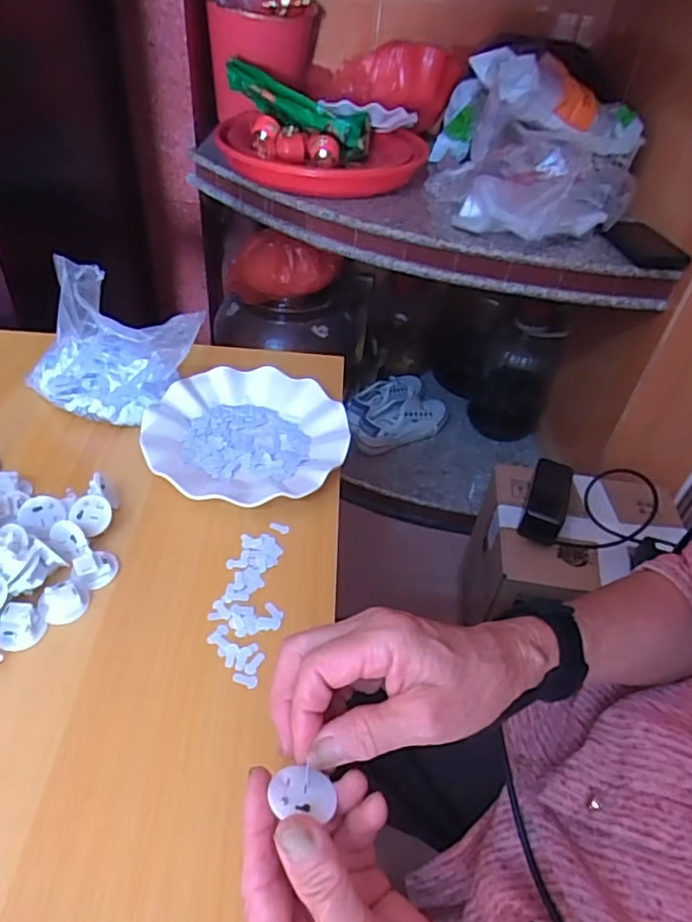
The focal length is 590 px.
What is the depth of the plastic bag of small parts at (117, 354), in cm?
54.0
